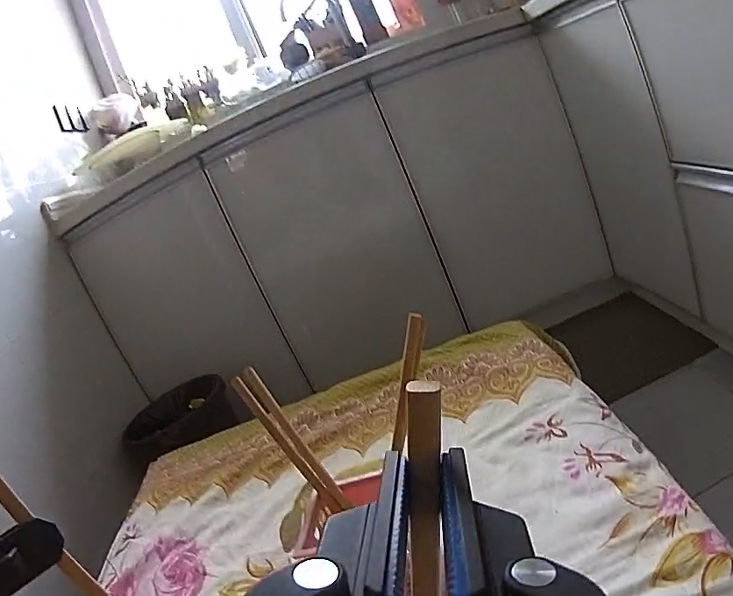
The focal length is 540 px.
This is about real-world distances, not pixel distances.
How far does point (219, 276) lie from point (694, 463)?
103.3 centimetres

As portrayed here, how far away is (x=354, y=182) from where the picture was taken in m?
1.169

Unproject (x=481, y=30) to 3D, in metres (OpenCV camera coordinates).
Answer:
(0.240, -0.599, 1.080)

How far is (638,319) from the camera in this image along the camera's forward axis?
3.866 feet

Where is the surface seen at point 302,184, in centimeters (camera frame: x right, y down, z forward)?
(-14.3, -24.7, 116.3)

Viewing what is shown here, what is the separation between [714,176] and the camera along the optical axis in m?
0.697

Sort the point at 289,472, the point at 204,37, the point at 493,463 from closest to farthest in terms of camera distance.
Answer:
the point at 493,463 → the point at 289,472 → the point at 204,37

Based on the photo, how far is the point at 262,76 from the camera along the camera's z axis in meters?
1.658

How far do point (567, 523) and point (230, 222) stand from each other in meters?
0.986

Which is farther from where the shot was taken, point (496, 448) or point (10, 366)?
point (10, 366)

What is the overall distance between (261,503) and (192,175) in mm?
801

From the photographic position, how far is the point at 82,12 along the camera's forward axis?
1.590 metres

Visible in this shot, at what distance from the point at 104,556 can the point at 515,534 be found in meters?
0.997

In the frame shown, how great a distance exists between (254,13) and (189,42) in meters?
0.245

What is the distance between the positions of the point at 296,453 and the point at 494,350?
1.161 ft

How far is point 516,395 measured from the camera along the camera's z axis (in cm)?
56.4

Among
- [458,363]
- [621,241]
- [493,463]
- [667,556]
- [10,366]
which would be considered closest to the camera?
[667,556]

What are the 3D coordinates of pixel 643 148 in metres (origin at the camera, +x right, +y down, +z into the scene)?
(0.499, -0.284, 0.876)

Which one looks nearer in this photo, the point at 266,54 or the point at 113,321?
the point at 113,321

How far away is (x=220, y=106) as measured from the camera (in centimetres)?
165.9

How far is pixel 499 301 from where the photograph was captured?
4.170ft

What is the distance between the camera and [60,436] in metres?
0.885
